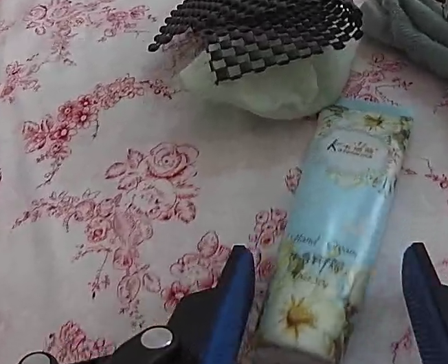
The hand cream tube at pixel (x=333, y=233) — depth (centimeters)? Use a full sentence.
The hand cream tube at pixel (x=333, y=233) has a depth from the camera of 11.6 cm.
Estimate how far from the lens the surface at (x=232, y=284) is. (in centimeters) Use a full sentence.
The surface at (x=232, y=284) has a depth from the camera of 10.2 cm.
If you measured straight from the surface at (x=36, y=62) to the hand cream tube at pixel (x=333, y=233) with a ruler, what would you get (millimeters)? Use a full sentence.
The distance separating the surface at (x=36, y=62) and the hand cream tube at pixel (x=333, y=233) is roughly 179 mm.
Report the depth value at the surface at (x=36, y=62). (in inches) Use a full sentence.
Relative to the camera, the surface at (x=36, y=62) sits at a depth of 8.2 in.
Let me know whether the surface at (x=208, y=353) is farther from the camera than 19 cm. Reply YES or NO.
NO.
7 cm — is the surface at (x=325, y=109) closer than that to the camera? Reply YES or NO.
NO.
